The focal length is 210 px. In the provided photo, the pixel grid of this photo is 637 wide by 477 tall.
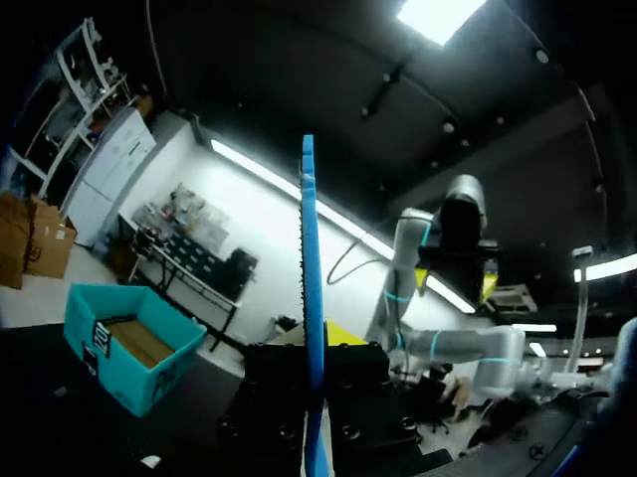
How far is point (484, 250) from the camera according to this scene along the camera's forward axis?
247 millimetres

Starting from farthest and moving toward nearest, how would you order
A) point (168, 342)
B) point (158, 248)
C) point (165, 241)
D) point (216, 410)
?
point (165, 241) > point (158, 248) > point (168, 342) > point (216, 410)

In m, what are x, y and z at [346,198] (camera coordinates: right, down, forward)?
(0.435, -0.719, 3.230)

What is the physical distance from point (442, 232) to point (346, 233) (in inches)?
126.47

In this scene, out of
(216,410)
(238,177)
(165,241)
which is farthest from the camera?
(238,177)

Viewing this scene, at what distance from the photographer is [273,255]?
3.09 metres

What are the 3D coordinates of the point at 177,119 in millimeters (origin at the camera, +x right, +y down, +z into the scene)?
(-2319, -2041, 2411)

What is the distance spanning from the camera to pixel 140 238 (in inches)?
78.28

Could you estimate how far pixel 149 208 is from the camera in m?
2.53

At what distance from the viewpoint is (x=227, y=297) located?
8.055ft

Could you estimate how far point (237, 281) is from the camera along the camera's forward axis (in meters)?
2.52

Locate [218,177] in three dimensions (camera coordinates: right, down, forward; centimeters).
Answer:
(-169.2, -112.2, 312.6)

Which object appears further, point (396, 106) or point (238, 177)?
point (238, 177)

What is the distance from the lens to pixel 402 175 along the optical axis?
2.67 meters

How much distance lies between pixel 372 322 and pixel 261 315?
2.57m

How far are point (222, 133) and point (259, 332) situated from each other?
3.12 m

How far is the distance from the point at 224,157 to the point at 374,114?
262.0 cm

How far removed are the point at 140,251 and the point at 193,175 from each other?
1.64 meters

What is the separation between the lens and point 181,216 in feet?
9.24

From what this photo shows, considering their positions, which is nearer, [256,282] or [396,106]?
[396,106]

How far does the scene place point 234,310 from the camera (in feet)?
9.03

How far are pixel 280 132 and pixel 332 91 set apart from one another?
1283 millimetres

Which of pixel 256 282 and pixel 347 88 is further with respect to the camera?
pixel 256 282
